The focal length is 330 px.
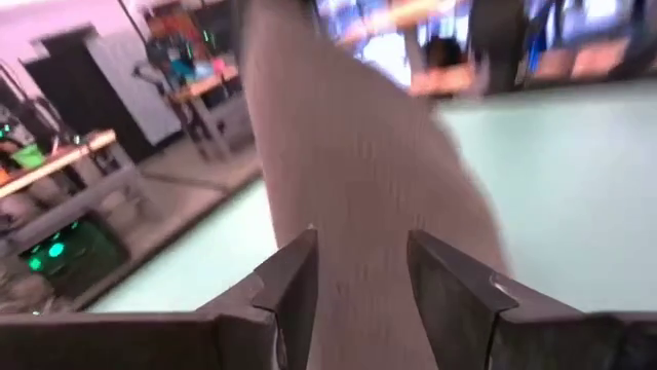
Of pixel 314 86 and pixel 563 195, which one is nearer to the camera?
pixel 314 86

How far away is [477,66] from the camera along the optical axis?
0.539m

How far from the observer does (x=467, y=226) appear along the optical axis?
0.485 feet

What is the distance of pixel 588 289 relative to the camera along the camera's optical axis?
23.5 centimetres

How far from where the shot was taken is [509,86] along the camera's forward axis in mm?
532

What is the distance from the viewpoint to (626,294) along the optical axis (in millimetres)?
222

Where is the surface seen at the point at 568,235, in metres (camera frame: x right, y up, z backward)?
(0.201, -0.041, -0.279)

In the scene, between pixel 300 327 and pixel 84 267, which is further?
pixel 84 267

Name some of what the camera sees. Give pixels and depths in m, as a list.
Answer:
- cloth (358, 256): 0.146 m

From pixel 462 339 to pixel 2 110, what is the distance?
3.619m

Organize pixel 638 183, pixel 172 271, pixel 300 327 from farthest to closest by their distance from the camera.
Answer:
1. pixel 172 271
2. pixel 638 183
3. pixel 300 327

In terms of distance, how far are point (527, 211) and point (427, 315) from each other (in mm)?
288

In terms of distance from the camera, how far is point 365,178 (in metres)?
0.144

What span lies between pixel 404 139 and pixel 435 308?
0.080 metres

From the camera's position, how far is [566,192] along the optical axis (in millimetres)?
322

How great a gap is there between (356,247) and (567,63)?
0.556m

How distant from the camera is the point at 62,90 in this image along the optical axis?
284.2cm

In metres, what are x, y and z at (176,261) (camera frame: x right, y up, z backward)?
(-0.256, -0.121, -0.545)
